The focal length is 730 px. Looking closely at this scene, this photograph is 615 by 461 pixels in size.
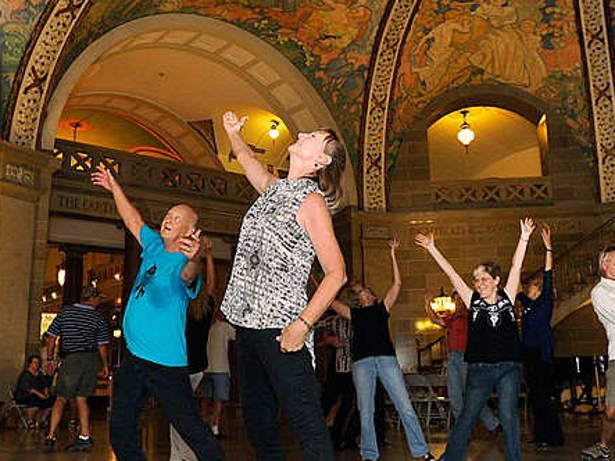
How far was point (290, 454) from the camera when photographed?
624 cm

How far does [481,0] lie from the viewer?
1297 centimetres

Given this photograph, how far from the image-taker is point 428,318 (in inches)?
551

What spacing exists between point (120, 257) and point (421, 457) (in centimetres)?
1433

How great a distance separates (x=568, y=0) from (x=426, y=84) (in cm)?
313

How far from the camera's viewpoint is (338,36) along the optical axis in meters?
13.3

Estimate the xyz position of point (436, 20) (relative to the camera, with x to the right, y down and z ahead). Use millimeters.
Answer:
(2395, -3901, 13314)

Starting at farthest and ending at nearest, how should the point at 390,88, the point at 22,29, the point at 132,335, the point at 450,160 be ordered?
1. the point at 450,160
2. the point at 390,88
3. the point at 22,29
4. the point at 132,335

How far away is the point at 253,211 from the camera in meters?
2.75

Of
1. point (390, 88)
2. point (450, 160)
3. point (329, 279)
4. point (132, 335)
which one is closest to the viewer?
point (329, 279)

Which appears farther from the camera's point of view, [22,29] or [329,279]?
[22,29]

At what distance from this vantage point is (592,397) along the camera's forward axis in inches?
408

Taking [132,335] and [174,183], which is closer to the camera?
[132,335]

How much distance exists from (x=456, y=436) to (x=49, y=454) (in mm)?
3566

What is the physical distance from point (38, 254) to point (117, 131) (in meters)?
7.44

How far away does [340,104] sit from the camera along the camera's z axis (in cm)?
1416

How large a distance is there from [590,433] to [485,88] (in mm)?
8787

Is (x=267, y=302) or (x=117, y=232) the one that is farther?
(x=117, y=232)

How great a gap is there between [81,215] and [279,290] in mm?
11098

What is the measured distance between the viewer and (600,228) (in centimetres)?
1244

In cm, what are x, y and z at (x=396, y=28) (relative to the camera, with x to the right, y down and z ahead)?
(164, -371, 1326)

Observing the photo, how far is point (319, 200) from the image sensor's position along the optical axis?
102 inches

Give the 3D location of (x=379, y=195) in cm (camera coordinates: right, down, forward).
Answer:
(144, -70, 1440)
